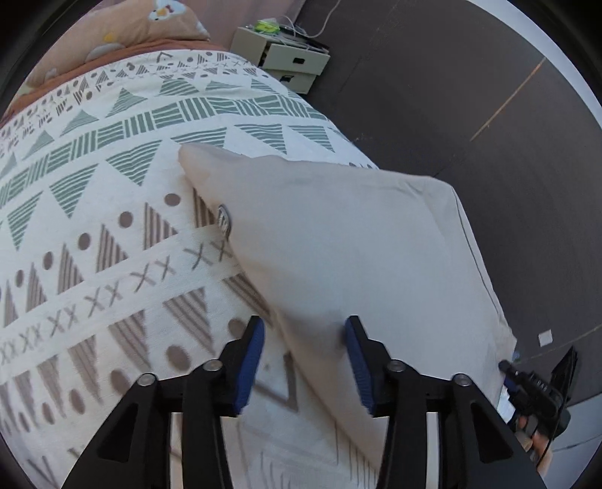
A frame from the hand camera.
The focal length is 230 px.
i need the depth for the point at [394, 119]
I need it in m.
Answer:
0.910
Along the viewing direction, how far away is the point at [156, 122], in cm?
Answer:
20.3
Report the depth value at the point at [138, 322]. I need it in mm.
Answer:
116
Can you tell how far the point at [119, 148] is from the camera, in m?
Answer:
0.171
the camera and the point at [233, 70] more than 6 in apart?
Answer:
Yes
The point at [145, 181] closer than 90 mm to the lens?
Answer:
No
